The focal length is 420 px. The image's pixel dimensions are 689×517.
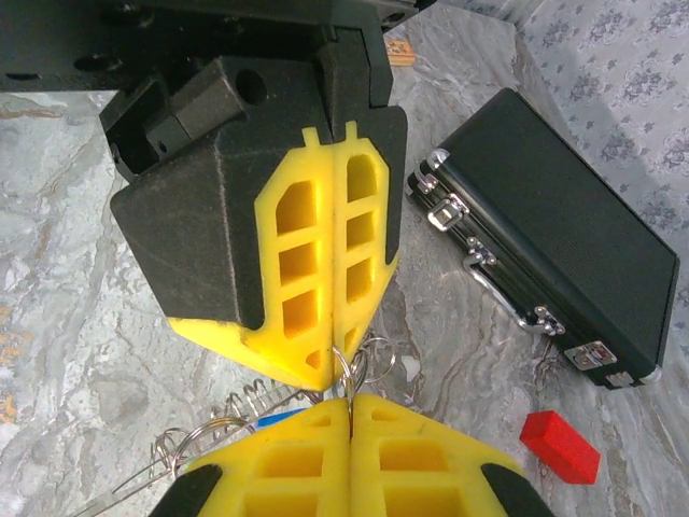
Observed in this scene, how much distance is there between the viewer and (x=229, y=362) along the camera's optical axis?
0.981 feet

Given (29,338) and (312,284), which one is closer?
(312,284)

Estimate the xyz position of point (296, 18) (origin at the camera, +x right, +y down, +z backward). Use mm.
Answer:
(-9, -42, -73)

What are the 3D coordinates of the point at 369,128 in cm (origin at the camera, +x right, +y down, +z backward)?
(0.5, -2.8, -9.1)

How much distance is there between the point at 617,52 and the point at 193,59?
739 mm

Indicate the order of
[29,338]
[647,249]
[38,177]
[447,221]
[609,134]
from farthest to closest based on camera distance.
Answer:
[609,134], [647,249], [447,221], [38,177], [29,338]

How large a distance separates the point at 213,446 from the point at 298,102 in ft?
0.851

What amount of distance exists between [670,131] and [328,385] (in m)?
0.664

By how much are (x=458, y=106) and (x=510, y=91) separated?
7.7 cm

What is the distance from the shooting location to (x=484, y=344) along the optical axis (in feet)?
1.321

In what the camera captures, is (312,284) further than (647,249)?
No

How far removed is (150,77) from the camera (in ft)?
0.260

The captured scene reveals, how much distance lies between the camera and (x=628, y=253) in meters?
0.448

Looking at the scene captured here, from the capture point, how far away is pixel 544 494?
0.360 metres

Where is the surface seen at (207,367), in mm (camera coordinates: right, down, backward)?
(-97, 76, -292)

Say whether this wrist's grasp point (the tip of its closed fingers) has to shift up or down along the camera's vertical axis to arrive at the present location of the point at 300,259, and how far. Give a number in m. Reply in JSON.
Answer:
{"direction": "up", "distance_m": 0.035}

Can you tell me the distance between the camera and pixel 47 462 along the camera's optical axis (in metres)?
0.236

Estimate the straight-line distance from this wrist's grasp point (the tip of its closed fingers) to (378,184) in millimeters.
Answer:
53

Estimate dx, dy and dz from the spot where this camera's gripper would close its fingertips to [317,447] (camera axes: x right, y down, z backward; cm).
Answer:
(-0.6, -0.4, 2.3)

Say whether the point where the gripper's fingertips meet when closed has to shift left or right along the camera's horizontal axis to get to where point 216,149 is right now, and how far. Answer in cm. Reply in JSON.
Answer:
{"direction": "left", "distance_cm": 2.1}

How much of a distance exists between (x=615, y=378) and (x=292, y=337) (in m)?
0.422

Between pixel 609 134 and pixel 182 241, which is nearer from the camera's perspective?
pixel 182 241

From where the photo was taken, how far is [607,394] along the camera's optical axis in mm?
443

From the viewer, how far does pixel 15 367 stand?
9.76 inches

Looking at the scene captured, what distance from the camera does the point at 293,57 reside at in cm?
8.5

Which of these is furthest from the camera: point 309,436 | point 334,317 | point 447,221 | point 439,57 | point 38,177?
point 439,57

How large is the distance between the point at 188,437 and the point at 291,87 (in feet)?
0.830
